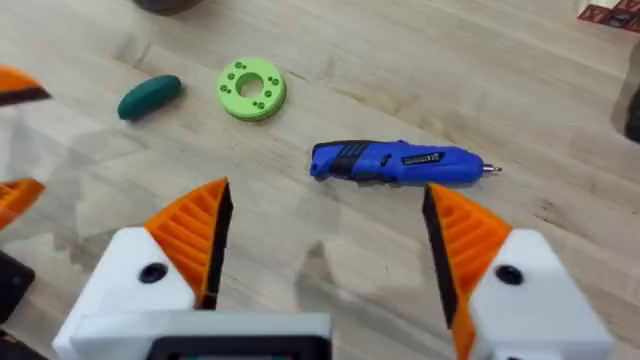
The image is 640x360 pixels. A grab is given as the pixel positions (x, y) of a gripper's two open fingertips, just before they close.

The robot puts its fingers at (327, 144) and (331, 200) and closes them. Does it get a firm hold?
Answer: No

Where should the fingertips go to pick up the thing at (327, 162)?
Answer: [[392, 192], [394, 138]]

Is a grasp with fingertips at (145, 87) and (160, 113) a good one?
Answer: Yes

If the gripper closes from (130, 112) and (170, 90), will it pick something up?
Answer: No

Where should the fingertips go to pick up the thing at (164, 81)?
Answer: [[144, 78], [164, 120]]

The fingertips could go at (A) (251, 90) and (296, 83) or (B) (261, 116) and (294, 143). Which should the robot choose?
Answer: A

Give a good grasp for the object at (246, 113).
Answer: [[253, 89], [284, 117]]

